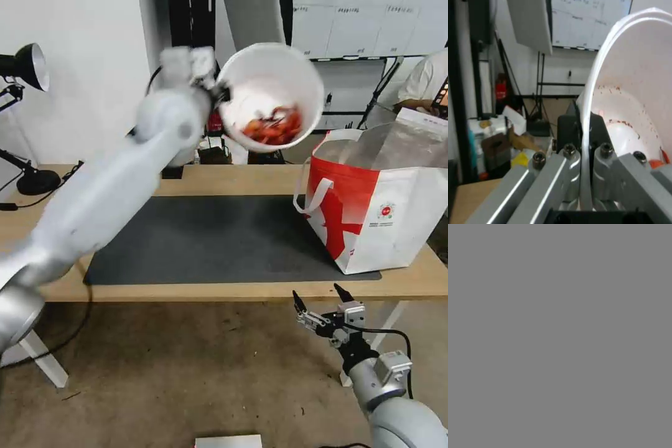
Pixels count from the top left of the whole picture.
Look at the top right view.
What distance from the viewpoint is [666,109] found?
230mm

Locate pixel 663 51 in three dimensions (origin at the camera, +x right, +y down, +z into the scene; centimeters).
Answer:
(13.9, -6.1, 19.9)

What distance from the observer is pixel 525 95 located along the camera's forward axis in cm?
301.8

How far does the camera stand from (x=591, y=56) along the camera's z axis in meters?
3.064

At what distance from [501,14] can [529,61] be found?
2.309 ft

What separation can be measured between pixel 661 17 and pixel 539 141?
6.121 feet

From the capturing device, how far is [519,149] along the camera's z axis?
5.864ft

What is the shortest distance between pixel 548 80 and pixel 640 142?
9.274ft

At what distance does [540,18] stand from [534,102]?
1.705 meters

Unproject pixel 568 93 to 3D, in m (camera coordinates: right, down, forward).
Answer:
(0.175, -0.297, 3.206)

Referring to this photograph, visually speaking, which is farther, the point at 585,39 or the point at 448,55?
the point at 585,39

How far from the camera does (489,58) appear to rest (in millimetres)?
1677

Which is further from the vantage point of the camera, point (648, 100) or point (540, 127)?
point (540, 127)

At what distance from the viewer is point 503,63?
2.442m

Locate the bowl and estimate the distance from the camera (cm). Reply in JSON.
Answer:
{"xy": [663, 93], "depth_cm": 22.6}

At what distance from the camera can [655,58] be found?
0.206 m

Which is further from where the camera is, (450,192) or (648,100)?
(450,192)

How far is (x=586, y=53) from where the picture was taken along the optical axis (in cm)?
300.6
